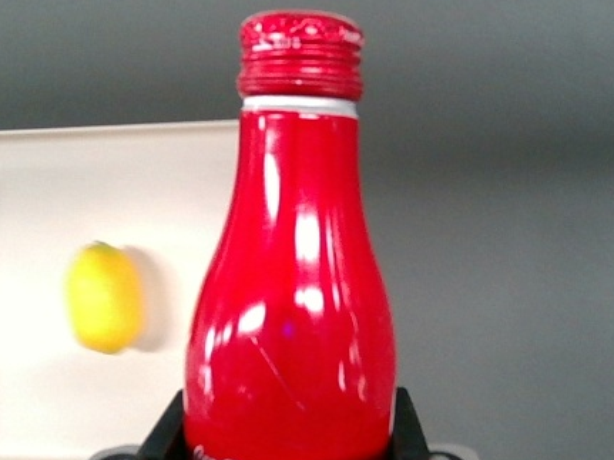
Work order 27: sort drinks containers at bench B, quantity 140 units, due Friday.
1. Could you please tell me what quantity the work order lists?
The work order lists a quantity of 140 units.
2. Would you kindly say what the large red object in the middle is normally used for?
Holding a drink
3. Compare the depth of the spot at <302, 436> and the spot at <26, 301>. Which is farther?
the spot at <26, 301>
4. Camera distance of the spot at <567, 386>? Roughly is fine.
39 cm
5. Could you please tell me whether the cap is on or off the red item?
The cap is on
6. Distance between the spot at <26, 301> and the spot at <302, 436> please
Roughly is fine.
40 cm
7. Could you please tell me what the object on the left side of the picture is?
It is a yellow, lemon-like fruit.
